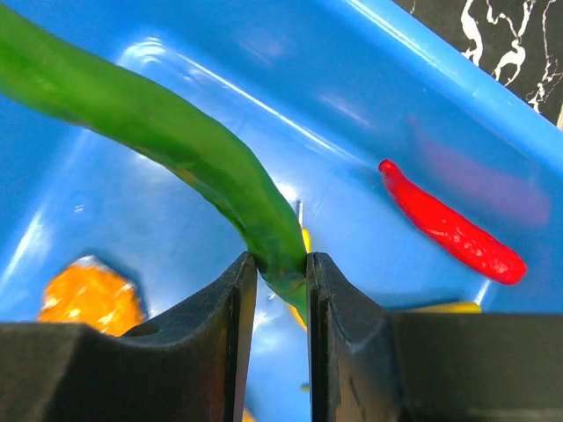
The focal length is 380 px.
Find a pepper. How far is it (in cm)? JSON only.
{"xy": [150, 114], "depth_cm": 8.3}
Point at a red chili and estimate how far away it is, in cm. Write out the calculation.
Location: (448, 223)
Edge pixels: (436, 242), (457, 212)
Span in pixels = sqrt((457 - 436)^2 + (242 - 212)^2) = 37 px
True span ≈ 2.7 cm
Depth = focal length * true span / span in pixels = 380 * 2.7 / 37 = 27.7 cm
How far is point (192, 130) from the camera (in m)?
0.090
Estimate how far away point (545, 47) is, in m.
0.308
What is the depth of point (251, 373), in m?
0.276
